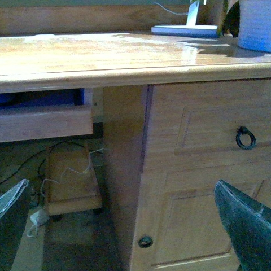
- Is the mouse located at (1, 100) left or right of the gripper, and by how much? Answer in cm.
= left 16.4
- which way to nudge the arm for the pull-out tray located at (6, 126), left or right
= left
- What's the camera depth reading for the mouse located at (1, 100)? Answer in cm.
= 34.3
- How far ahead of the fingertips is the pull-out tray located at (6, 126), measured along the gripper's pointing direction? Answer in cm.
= 22.8
